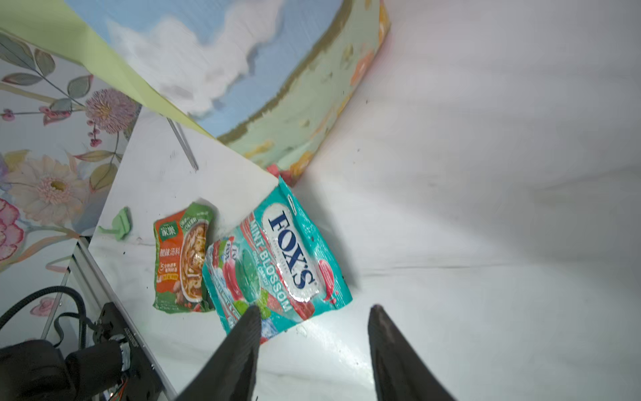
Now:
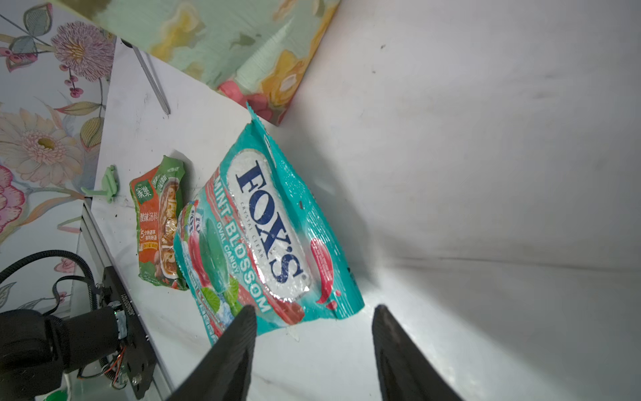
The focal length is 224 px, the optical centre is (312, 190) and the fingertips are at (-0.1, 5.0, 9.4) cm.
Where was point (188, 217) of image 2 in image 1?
[223, 249]
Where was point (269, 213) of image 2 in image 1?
[292, 244]
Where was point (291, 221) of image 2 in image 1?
[306, 248]
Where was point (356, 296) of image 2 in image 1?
[347, 293]
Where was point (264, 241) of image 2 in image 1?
[289, 262]
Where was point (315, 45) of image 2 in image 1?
[319, 145]
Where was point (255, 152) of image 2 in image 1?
[281, 205]
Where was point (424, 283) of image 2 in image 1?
[386, 283]
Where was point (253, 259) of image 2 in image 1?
[280, 274]
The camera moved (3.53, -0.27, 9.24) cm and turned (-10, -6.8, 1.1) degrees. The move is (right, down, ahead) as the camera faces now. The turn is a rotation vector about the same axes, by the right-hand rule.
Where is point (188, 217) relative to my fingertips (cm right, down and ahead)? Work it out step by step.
Same point in image 1: (223, 249)
Lens distortion: small
Corrected for the turn = (223, 249) rotated by (10, 6.8, -1.1) degrees = (255, 209)
Shift in x = 255 − 188 = 67 px
Pixels from centre = 255 − 312 = -57 px
Depth = (focal length × move right − pixels from centre × move ahead) ÷ shift = (224 × 3.53 − (-57) × 9.24) ÷ 67 = (790.72 − (-526.68)) ÷ 67 = 1317.4 ÷ 67 = 19.7 cm
Right of the camera ≈ -10.9 cm
Down from the camera ≈ 2.2 cm
Offset = (right, down, depth) − fingertips = (-10.9, 2.2, 19.7) − (-0.1, 5.0, 9.4) = (-10.8, -2.8, 10.3) cm
If I closed now, would that point be between the fingertips? no
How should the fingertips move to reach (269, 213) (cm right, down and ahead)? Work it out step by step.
Same point in image 1: (292, 244)
Lens distortion: small
Corrected for the turn = (292, 244) rotated by (10, 6.8, -1.1) degrees = (320, 204)
Shift in x = 320 − 269 = 51 px
Pixels from centre = 320 − 312 = 8 px
Depth = (focal length × move right − pixels from centre × move ahead) ÷ shift = (224 × 3.53 − 8 × 9.24) ÷ 51 = (790.72 − 73.92) ÷ 51 = 716.8 ÷ 51 = 14.1 cm
Right of the camera = (x − centre x) × depth ÷ focal length = (269 − 312) × 14.1 ÷ 224 = -2.7 cm
Down from the camera = (y − centre y) × depth ÷ focal length = (213 − 190) × 14.1 ÷ 224 = 1.4 cm
Offset = (right, down, depth) − fingertips = (-2.7, 1.4, 14.1) − (-0.1, 5.0, 9.4) = (-2.6, -3.6, 4.7) cm
If I closed now, would that point be between the fingertips? no
